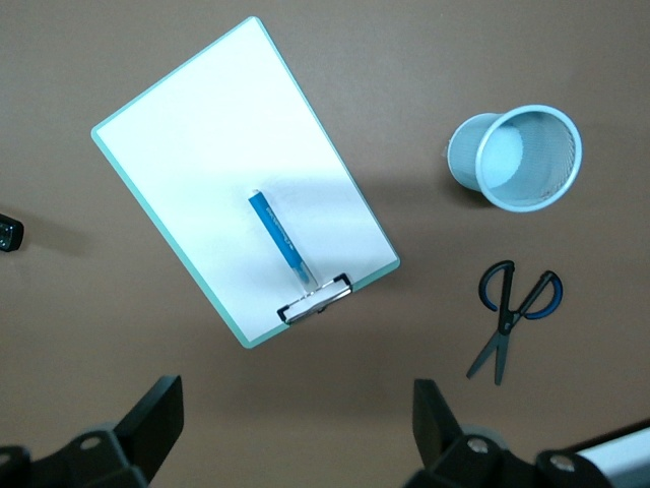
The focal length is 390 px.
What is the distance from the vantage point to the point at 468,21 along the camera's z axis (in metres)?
0.394

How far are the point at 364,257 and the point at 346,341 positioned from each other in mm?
111

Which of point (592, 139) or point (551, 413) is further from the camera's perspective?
point (551, 413)

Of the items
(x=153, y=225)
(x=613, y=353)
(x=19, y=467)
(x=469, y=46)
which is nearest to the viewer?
(x=19, y=467)

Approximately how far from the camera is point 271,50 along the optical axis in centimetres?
40.3

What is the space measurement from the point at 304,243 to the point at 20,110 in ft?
1.121

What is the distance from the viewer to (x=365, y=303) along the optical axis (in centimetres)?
47.5

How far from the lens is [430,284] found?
1.533 ft

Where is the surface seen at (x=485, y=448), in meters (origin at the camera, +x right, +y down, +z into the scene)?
(0.042, 0.053, 0.102)

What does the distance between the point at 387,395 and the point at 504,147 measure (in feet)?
1.087

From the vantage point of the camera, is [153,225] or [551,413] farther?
[551,413]

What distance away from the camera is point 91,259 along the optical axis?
468 millimetres

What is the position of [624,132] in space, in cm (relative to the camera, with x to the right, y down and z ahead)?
(31.8, -12.1, 41.8)

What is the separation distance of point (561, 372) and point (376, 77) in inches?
16.71

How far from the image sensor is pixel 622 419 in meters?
0.508

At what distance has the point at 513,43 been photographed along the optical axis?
1.305ft

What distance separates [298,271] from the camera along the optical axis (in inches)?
17.90

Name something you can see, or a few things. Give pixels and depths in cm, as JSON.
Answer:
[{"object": "marker", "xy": [280, 236], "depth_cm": 44.0}]
